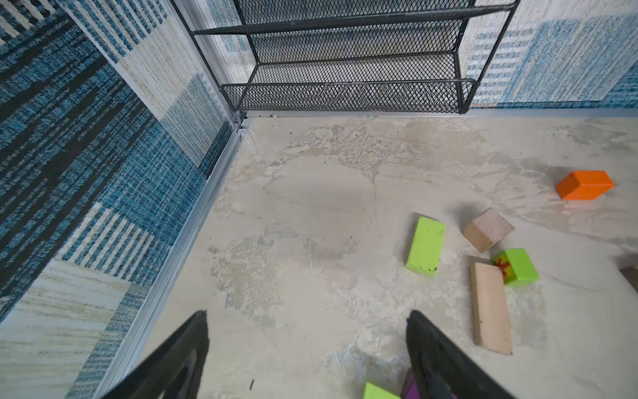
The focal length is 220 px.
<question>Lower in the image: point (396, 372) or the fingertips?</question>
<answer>Point (396, 372) is lower in the image.</answer>
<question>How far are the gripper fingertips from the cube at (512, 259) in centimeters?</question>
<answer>The distance separating the cube at (512, 259) from the fingertips is 23.8 centimetres.</answer>
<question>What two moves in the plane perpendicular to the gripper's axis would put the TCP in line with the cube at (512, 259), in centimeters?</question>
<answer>To center the cube at (512, 259) on the tool axis, the gripper moves 20.2 centimetres right and 6.6 centimetres down.</answer>
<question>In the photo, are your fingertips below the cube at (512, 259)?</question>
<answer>Yes.</answer>
